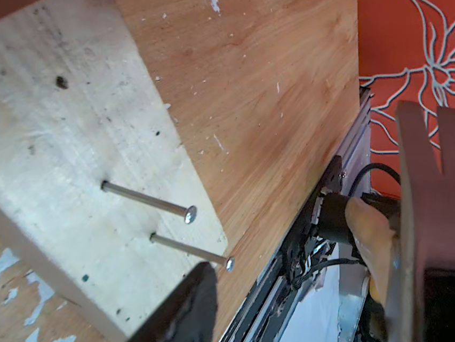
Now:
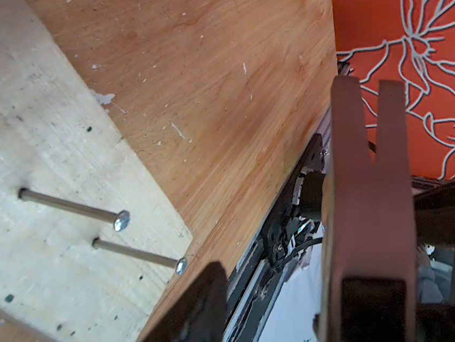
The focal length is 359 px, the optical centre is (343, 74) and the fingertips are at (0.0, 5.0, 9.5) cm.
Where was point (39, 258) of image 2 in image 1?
[110, 245]
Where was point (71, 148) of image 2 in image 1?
[142, 148]
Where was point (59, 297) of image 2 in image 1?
[121, 283]
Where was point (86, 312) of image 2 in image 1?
[139, 300]
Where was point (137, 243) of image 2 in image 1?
[185, 241]
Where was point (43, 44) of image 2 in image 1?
[131, 57]
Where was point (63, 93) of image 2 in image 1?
[142, 100]
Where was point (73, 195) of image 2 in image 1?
[142, 191]
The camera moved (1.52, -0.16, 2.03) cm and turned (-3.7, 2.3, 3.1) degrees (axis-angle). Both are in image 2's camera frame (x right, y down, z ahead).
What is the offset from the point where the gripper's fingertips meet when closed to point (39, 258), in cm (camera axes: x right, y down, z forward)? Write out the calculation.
Same point in image 1: (110, 245)
Lens distortion: small
With the camera's turn undone = (110, 245) rotated by (3.7, -2.3, -3.1) degrees = (105, 234)
Shift in x = 105 - 39 = 66 px
Pixels from centre = 105 - 343 = -238 px
Depth = (focal length * move right - pixels from centre * move ahead) / shift = (359 * 1.52 - (-238) * 2.03) / 66 = (545.68 - (-483.14)) / 66 = 1028.82 / 66 = 15.6 cm
Right of the camera: about -13.3 cm
Down from the camera: about 7.5 cm
Offset = (right, down, depth) - fingertips = (-13.3, 7.5, 15.6) - (0.0, 5.0, 9.5) = (-13.3, 2.5, 6.1) cm
Is that point where the fingertips would close? no
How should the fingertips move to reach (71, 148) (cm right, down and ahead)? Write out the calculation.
Same point in image 1: (142, 148)
Lens distortion: small
With the camera's turn undone = (142, 148) rotated by (3.7, -2.3, -3.1) degrees = (129, 137)
Shift in x = 129 - 71 = 58 px
Pixels from centre = 129 - 343 = -214 px
Depth = (focal length * move right - pixels from centre * move ahead) / shift = (359 * 1.52 - (-214) * 2.03) / 58 = (545.68 - (-434.42)) / 58 = 980.1 / 58 = 16.9 cm
Right of the camera: about -12.9 cm
Down from the camera: about 3.2 cm
Offset = (right, down, depth) - fingertips = (-12.9, 3.2, 16.9) - (0.0, 5.0, 9.5) = (-12.9, -1.8, 7.4) cm
Is that point where the fingertips would close? no
